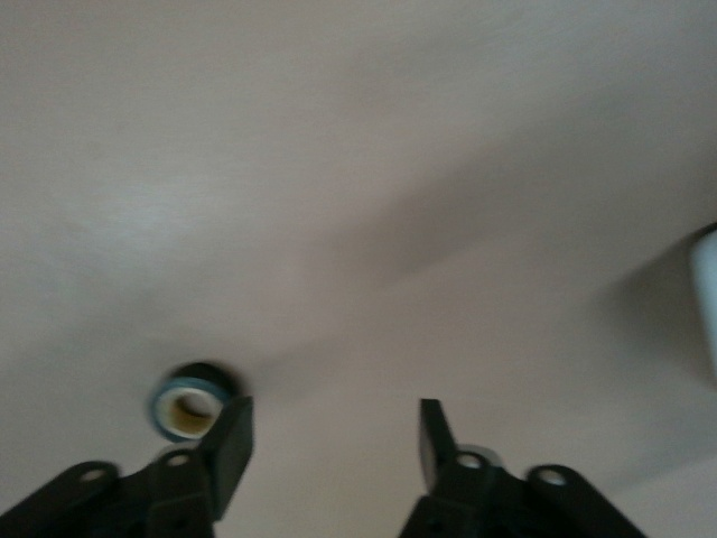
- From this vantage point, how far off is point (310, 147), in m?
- Somewhere near 0.242 m.
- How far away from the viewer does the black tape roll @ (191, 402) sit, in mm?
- I'd estimate 288 mm.
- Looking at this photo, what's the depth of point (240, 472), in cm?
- Roughly 14.1 cm.
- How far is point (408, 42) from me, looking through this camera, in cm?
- 22.8 cm, roughly.
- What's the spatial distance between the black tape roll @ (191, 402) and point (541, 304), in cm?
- Roughly 23.8 cm in a straight line.
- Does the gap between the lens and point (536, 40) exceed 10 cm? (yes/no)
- Yes.
